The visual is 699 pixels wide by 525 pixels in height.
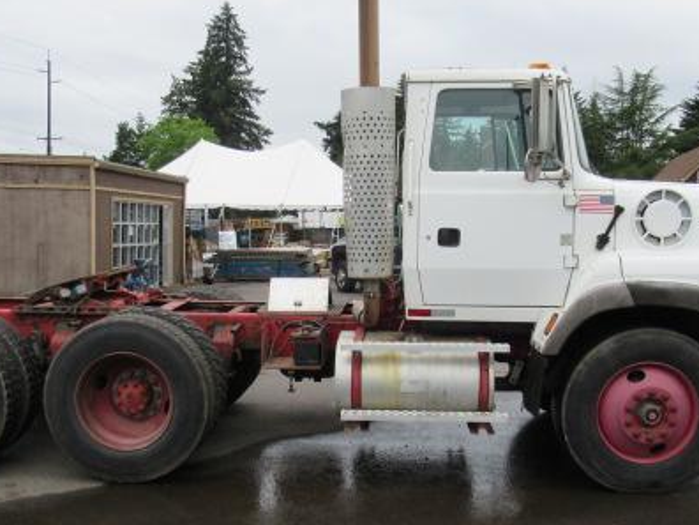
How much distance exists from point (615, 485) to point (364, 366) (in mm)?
1846

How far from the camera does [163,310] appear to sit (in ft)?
21.2

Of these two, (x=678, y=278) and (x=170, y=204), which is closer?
(x=678, y=278)

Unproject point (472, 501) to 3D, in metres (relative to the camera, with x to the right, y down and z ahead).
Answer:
(0.81, 1.58, 5.66)

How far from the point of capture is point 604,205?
18.8ft

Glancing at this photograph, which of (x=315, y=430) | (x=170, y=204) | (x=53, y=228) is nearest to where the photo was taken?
(x=315, y=430)

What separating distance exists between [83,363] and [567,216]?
135 inches

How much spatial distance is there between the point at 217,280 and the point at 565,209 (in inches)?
836

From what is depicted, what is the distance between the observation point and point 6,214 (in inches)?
756

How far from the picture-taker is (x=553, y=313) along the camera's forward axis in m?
5.83

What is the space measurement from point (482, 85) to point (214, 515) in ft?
10.8

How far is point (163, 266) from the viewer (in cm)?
2441

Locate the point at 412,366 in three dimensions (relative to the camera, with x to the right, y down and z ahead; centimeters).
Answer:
(42, 69, 571)

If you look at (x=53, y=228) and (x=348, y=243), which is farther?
(x=53, y=228)

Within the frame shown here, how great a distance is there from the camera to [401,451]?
6.85 m

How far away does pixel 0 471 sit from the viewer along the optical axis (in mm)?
6295

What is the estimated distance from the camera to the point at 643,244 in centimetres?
569

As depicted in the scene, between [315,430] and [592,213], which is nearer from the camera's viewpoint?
[592,213]

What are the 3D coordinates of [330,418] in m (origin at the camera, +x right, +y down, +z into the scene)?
(-0.18, 1.48, 8.14)

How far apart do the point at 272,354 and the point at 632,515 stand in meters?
2.76

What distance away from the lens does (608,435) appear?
5725 mm

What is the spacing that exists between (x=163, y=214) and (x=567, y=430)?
1998cm

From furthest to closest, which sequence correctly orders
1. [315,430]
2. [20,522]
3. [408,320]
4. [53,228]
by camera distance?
[53,228] → [315,430] → [408,320] → [20,522]
